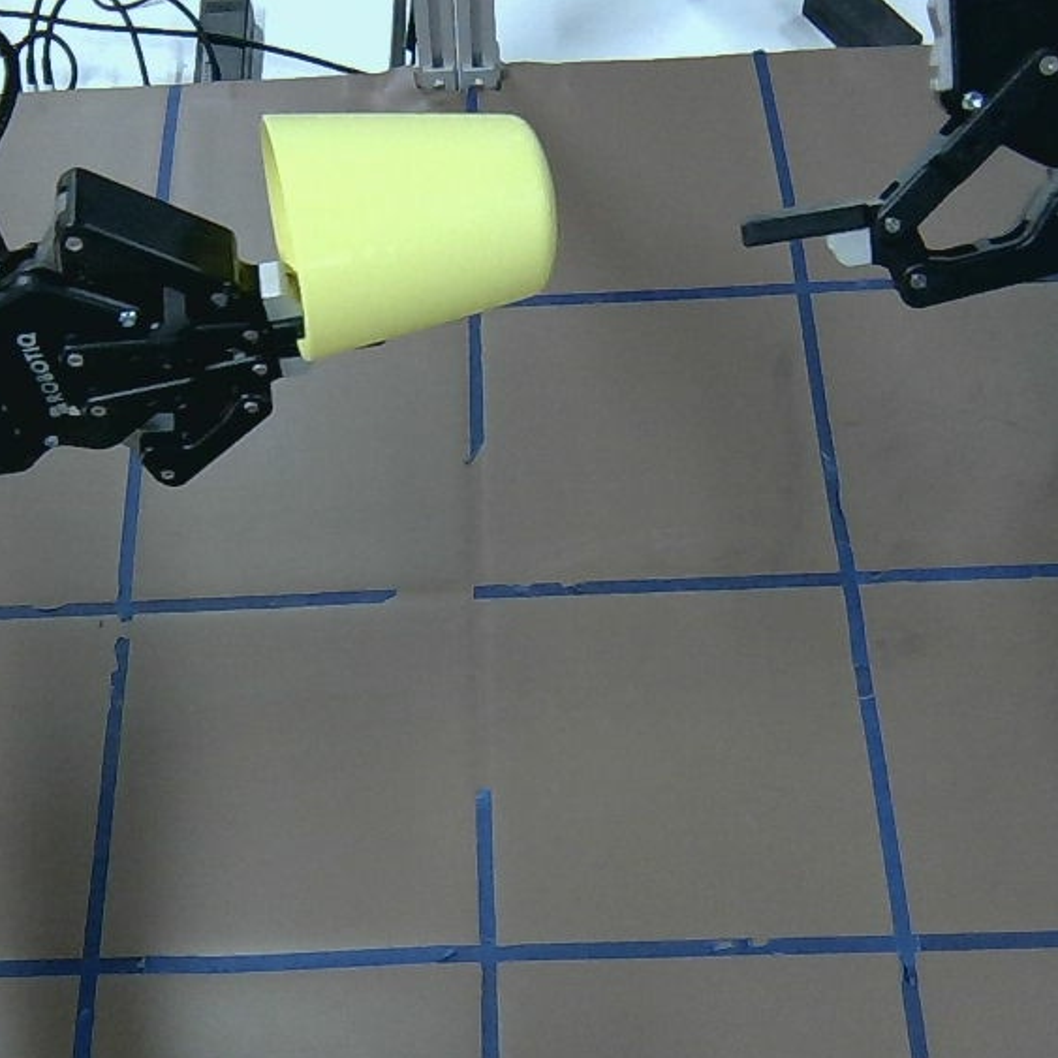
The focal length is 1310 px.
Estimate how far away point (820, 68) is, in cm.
104.8
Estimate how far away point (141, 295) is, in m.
0.435
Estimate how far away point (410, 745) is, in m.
0.840
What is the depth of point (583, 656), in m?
0.862
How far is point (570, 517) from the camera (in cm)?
90.3
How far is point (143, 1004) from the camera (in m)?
0.784
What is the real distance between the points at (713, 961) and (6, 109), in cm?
87.5
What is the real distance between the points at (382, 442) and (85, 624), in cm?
24.3
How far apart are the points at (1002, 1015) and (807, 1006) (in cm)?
11.0
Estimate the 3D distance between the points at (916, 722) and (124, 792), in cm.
50.5
